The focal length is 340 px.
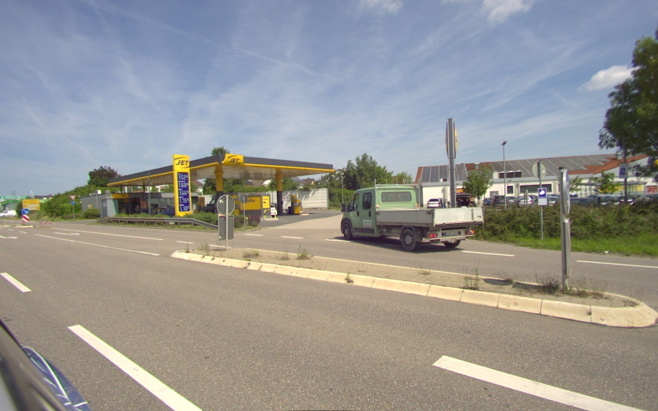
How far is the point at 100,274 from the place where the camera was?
808 cm

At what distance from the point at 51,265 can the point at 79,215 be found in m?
50.1

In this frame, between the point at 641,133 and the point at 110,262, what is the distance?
19.4 m

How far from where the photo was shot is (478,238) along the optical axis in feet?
34.6

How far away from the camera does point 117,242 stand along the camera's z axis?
1671cm

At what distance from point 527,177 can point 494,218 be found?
5426 centimetres

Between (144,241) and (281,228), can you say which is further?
(281,228)

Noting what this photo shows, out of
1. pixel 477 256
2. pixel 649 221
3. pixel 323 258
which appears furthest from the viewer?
pixel 649 221

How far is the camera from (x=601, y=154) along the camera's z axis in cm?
6886

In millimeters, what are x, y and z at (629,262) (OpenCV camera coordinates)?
(7460, 1372, 8363)

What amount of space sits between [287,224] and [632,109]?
21354mm

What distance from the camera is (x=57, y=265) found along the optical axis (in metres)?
9.71

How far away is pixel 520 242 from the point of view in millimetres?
12307

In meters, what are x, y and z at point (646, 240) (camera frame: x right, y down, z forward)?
(10.30, 1.13, 10.91)

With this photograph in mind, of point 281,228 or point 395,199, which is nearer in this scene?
point 395,199

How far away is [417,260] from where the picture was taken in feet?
30.0

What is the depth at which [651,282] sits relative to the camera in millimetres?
6187

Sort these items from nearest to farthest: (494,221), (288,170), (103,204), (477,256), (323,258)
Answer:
1. (323,258)
2. (477,256)
3. (494,221)
4. (288,170)
5. (103,204)

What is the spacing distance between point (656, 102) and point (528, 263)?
9.78 m

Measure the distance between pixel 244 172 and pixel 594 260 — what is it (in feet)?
107

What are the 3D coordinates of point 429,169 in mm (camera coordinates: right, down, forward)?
(24332, -7888, 78532)

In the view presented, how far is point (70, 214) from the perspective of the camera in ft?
176
